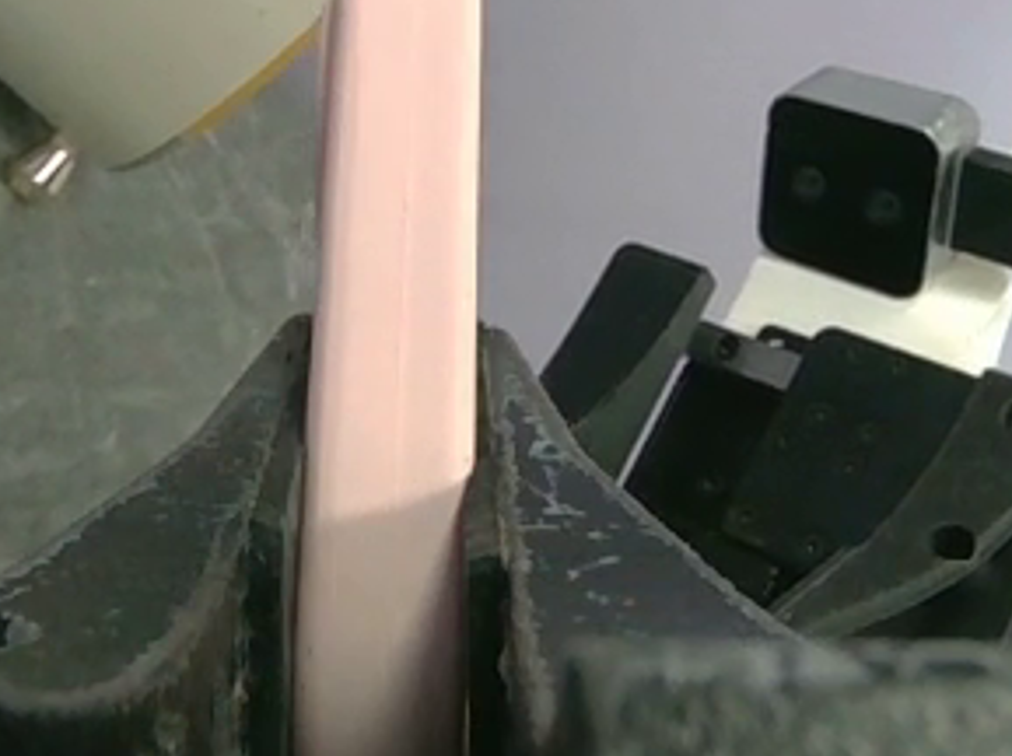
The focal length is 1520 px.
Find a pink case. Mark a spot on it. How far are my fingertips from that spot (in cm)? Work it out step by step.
Where the fingertips would meet: pixel (410, 348), depth ≈ 14.9 cm
Pink case: pixel (386, 432), depth ≈ 10.7 cm
Ahead = object depth - fingertip depth = 10.7 - 14.9 = -4.2 cm
Right of the fingertips ≈ 0.0 cm
Down from the fingertips ≈ 0.1 cm
Straight-line distance = √(ahead² + right² + down²) = √((-4.2)² + 0.0² + 0.1²) = 4.2 cm
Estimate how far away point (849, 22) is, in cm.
86.5
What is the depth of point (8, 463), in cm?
57.8
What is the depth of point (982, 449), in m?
0.279
